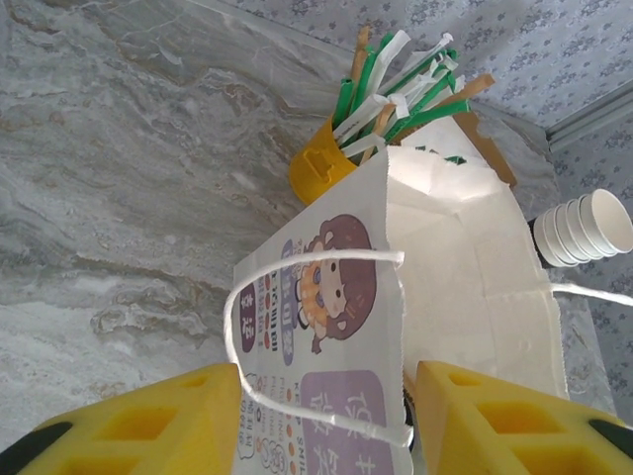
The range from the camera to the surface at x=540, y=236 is 54.4 centimetres.
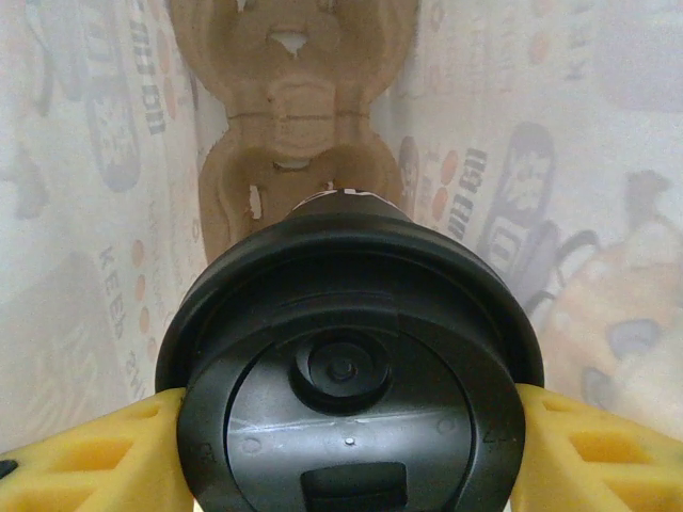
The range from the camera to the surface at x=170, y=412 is 8.1 centimetres.
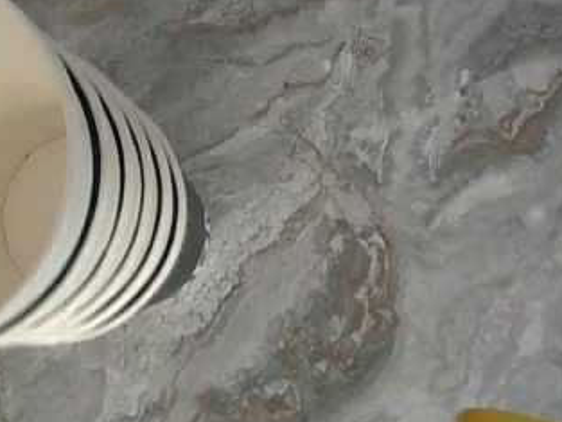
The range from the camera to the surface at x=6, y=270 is 24.8 centimetres.
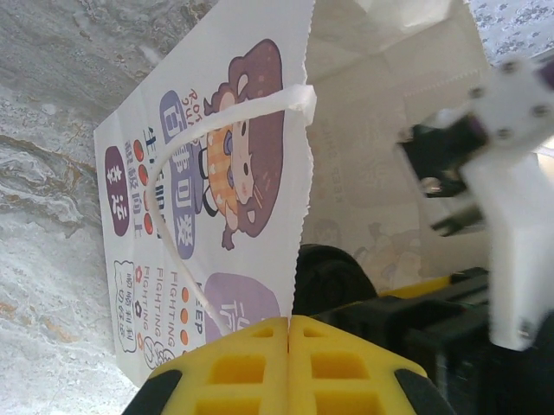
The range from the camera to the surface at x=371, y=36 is 20.1 centimetres.
